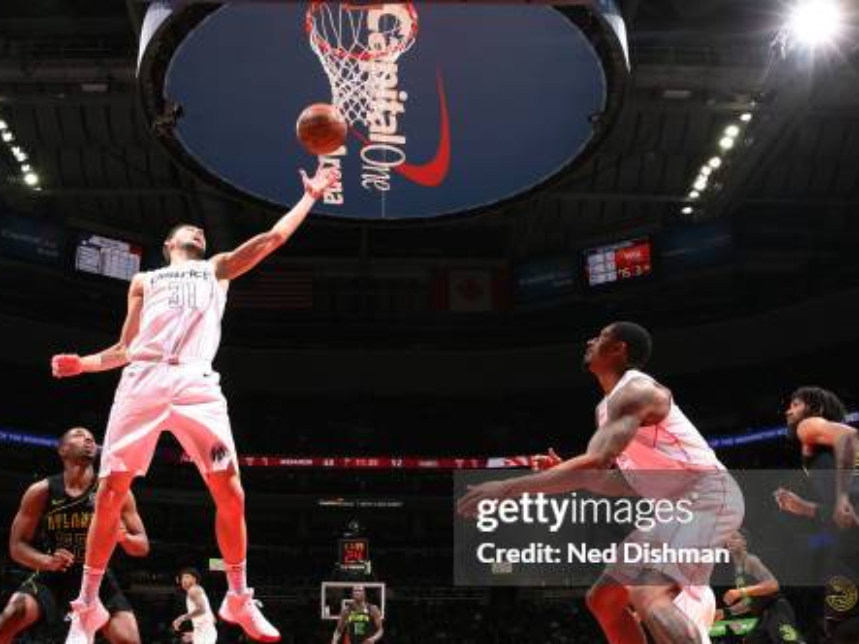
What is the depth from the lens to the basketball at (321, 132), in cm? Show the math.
Opposite edges: (321, 102), (321, 156)
Physical size parallel to the image plane: about 28.9 cm
Size in the image = 156 - 102 = 54 px
Focal length: about 1060 px
Depth = focal length * physical size / size in the image = 1060 * 28.9 / 54 = 567.3 cm
